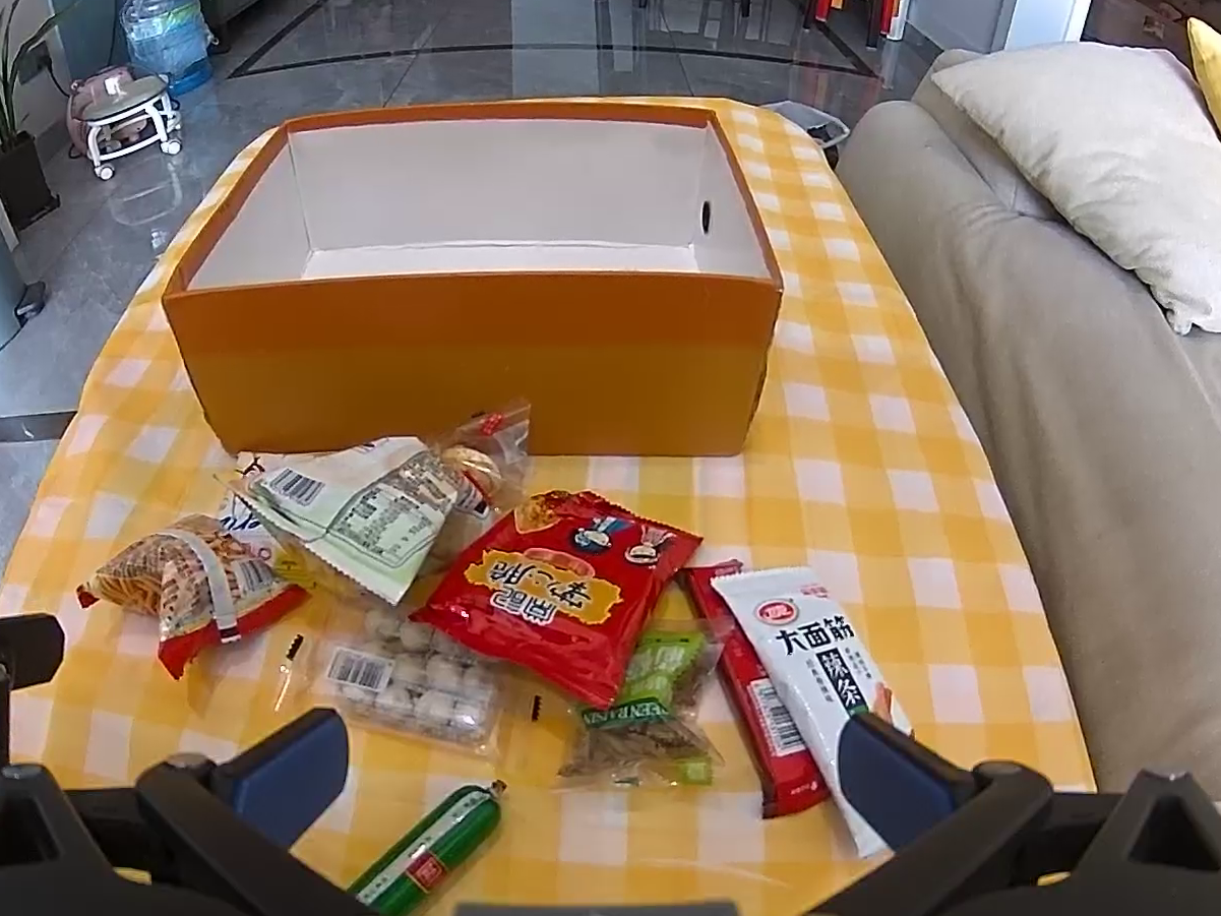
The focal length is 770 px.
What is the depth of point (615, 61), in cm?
192.4
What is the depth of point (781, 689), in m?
0.31
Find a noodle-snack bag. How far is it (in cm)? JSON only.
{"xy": [191, 581], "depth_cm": 29.6}
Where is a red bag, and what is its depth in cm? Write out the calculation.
Location: (567, 596)
Edge pixels: (479, 536), (645, 624)
Apparent size = √((645 − 479)² + (624 − 536)²) = 188 px
Physical size ≈ 8.4 cm
Distance = focal length × physical size / apparent size = 770 × 8.4 / 188 = 34.4 cm
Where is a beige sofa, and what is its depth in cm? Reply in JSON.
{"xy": [1167, 423], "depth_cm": 46.6}
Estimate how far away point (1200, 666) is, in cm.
37.8
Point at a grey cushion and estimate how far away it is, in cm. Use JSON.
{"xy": [1106, 169], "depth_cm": 55.2}
